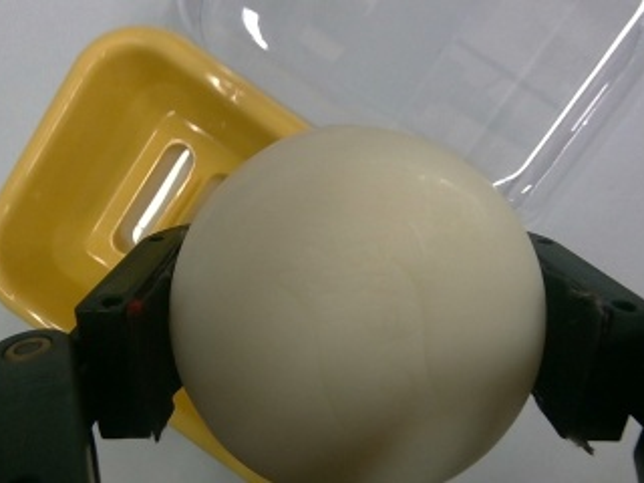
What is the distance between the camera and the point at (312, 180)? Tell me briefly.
Roughly 2.7 inches from the viewpoint.
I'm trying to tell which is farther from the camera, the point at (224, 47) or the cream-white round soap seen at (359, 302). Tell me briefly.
the point at (224, 47)
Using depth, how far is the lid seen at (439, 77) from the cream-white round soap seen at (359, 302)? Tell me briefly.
4.3 inches or so.
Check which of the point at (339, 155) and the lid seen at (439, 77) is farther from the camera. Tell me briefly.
The lid seen at (439, 77) is the more distant one.
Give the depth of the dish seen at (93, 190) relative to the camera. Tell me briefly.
The depth is 5.4 inches.
